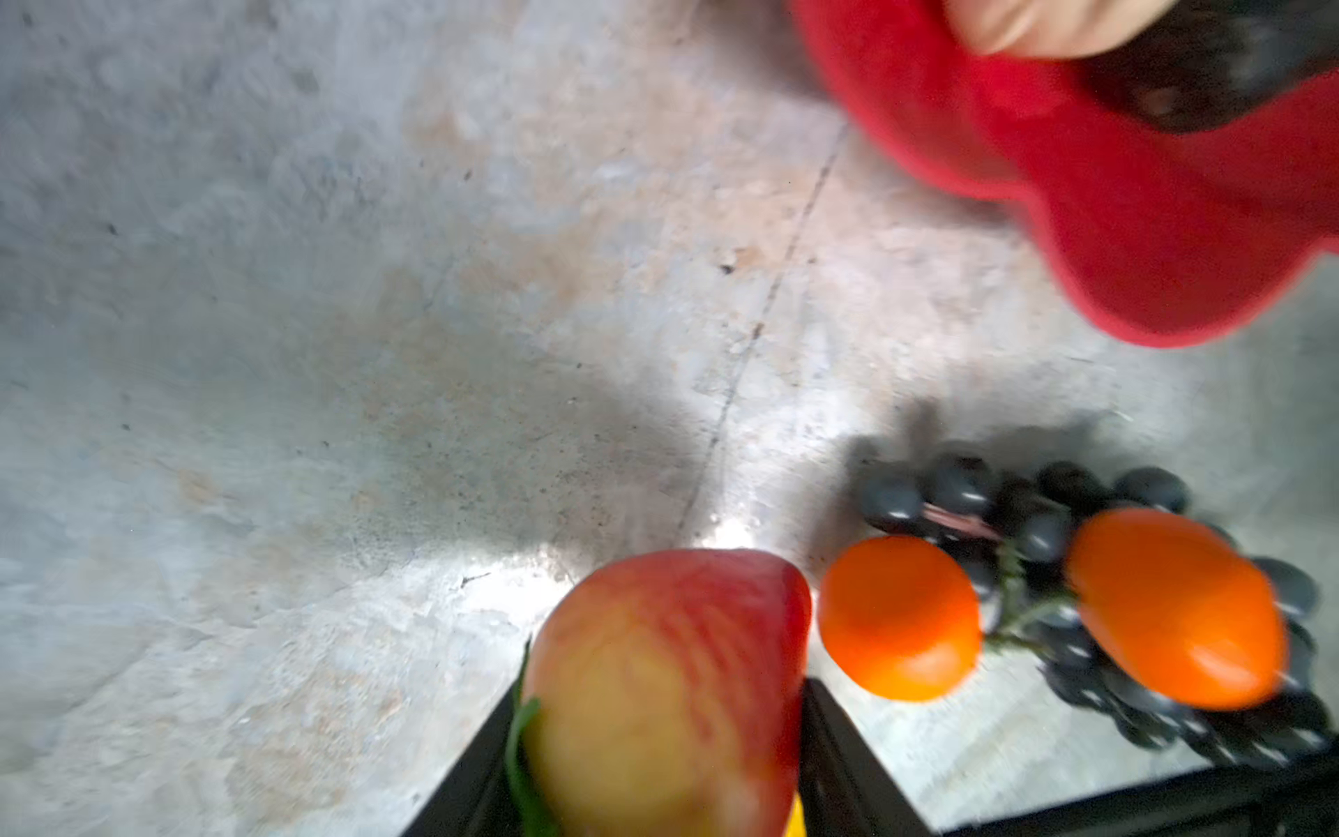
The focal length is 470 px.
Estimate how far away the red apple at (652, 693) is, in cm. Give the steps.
Actual size ~ 4.6 cm
Edge pixels: (522, 693), (800, 693)
Size in the image = 800 - 522 = 278 px
Distance = focal length * actual size / size in the image = 470 * 4.6 / 278 = 7.8 cm
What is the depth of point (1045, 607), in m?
0.135
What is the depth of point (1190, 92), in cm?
11.3
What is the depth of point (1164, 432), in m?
0.183
